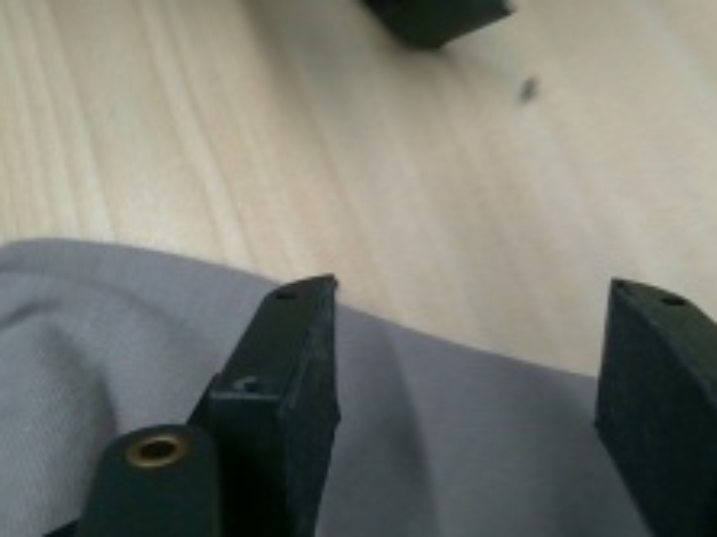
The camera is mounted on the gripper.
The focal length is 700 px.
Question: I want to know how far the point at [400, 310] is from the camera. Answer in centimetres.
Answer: 13.0cm

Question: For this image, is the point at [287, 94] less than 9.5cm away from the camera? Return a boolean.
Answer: False

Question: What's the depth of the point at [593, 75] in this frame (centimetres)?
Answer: 14.9cm

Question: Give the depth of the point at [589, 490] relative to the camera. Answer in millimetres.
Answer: 114mm

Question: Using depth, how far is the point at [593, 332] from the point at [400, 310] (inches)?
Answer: 1.4in

